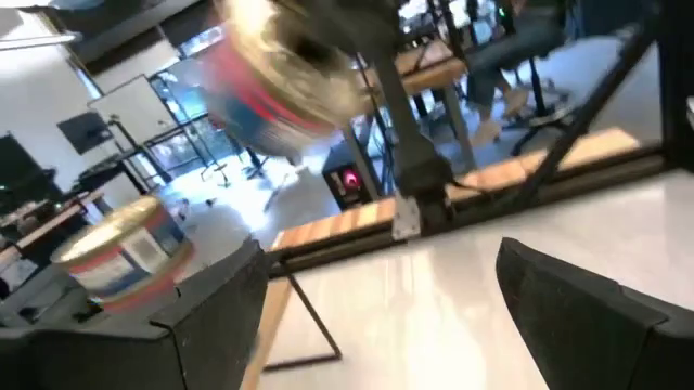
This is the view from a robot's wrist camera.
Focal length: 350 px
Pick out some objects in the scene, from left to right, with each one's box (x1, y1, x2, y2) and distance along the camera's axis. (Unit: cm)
- wooden desk: [0, 190, 104, 269], 241.3 cm
- black monitor: [0, 134, 62, 214], 287.0 cm
- tin can: [52, 196, 194, 312], 25.7 cm
- black monitor: [57, 112, 113, 155], 317.3 cm
- whiteboard: [88, 75, 177, 150], 436.2 cm
- tin can: [200, 0, 364, 157], 15.0 cm
- wooden desk: [273, 128, 640, 250], 61.5 cm
- black computer tower: [322, 141, 377, 211], 218.6 cm
- wooden desk: [355, 40, 467, 112], 169.2 cm

